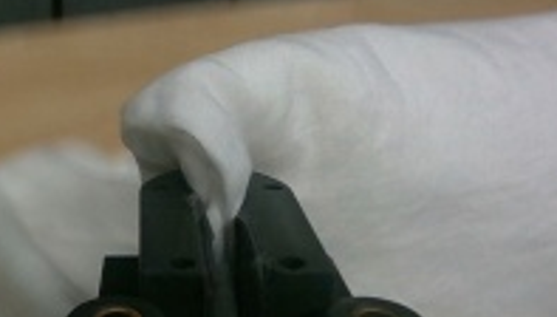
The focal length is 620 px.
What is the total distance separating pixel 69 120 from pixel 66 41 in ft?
0.242

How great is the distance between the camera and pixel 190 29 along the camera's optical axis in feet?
1.350

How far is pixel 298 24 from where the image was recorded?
1.482 ft

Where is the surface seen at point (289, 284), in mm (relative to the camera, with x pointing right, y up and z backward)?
(1, -16, -78)

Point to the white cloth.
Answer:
[473, 174]

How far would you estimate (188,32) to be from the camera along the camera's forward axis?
0.407m

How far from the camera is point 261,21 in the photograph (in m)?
0.443

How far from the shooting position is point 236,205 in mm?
97

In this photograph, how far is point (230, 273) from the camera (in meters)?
0.093

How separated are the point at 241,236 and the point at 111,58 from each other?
30.0 cm

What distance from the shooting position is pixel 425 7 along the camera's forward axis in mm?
525

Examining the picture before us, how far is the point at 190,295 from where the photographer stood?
77mm

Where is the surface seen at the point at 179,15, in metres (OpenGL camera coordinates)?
(-0.068, 0.097, -0.420)
